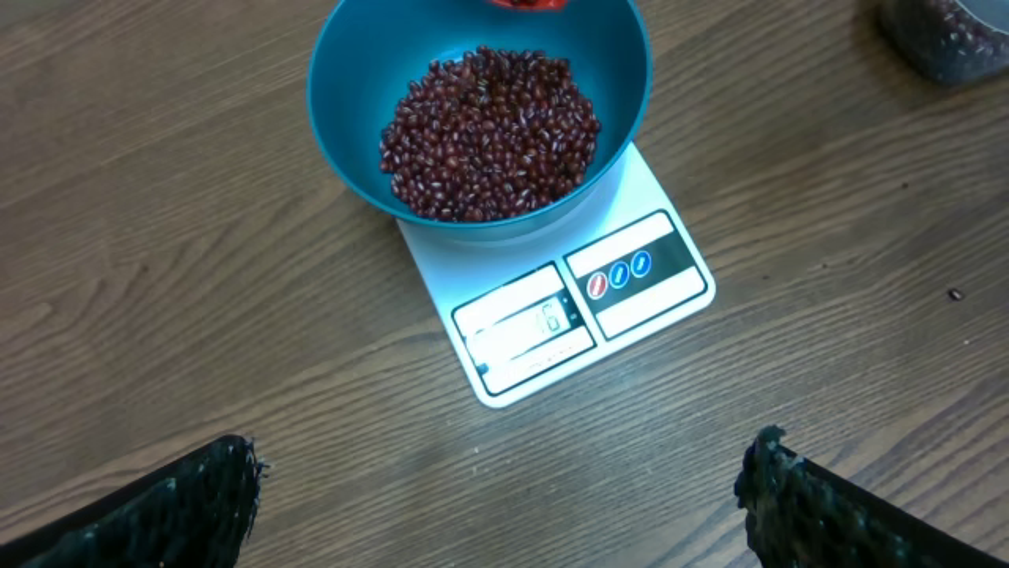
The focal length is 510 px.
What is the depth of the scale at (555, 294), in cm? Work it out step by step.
Actual size ≈ 15.1 cm
Edges: (442, 319), (676, 211)
Apparent size = √((676 − 442)² + (319 − 211)²) = 258 px
Depth = focal length × actual size / apparent size = 510 × 15.1 / 258 = 29.8 cm
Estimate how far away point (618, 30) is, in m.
0.260
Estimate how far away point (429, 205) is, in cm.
28.2
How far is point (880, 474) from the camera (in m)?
0.275
